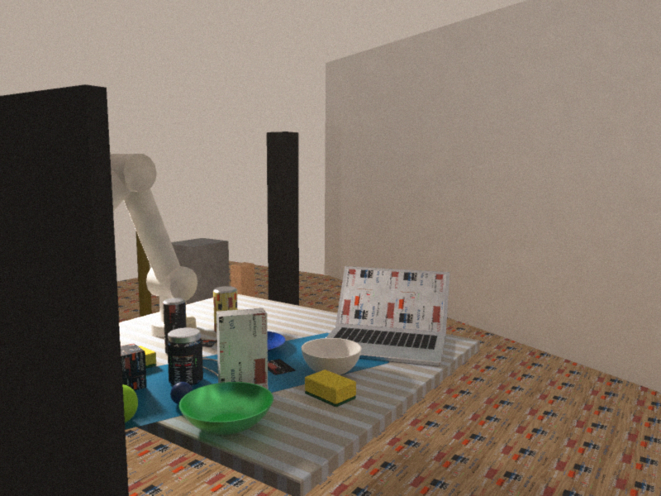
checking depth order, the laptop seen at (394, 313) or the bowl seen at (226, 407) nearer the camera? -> the bowl
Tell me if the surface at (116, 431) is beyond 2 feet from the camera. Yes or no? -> no
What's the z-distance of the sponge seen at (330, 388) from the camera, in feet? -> 3.4 feet
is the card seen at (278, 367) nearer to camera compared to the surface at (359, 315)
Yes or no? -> yes
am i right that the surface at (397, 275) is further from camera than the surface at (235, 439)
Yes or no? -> yes
